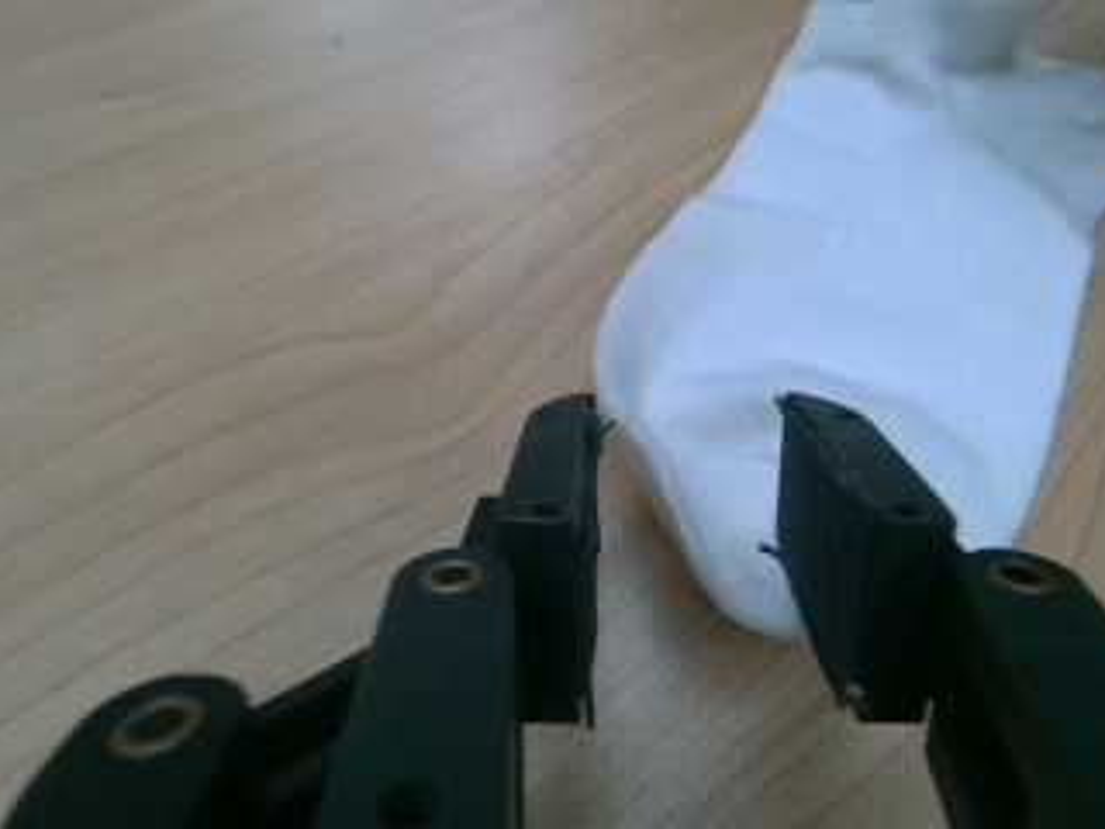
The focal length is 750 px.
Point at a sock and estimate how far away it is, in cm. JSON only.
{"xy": [861, 278], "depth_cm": 14.1}
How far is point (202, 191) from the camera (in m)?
0.162
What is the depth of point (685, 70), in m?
0.192
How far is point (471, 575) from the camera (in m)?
0.069
